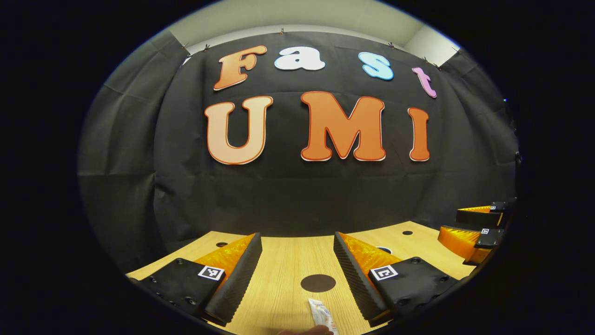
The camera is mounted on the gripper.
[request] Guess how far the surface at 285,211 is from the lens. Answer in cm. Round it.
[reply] 60cm from the camera.
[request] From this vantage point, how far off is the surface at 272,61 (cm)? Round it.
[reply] The surface at 272,61 sits about 52cm away.
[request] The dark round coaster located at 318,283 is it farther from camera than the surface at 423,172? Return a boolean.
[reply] false
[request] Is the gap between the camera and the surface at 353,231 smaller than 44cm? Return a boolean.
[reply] false
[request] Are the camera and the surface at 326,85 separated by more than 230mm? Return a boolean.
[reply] true
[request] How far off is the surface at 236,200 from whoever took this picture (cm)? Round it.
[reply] Looks like 58cm.
